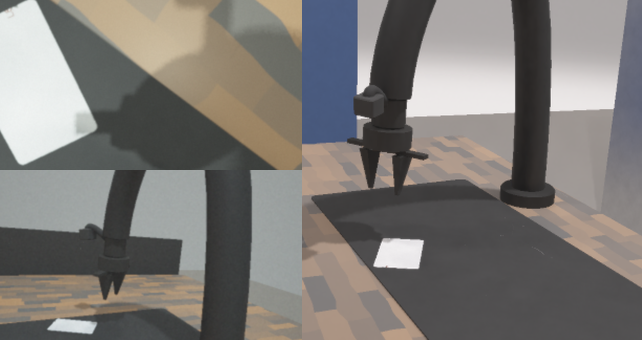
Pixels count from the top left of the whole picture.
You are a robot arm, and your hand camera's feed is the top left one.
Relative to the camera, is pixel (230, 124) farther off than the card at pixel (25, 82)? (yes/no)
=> yes
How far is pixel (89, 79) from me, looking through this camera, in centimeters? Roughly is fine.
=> Pixel (89, 79) sits about 17 cm away.
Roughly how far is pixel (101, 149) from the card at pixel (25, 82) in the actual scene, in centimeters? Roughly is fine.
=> Somewhere around 6 cm.
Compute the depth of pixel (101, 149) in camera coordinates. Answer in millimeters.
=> Close to 172 mm.
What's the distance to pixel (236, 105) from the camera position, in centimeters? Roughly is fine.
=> 19 cm.
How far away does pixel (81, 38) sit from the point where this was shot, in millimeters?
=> 166 mm, roughly.
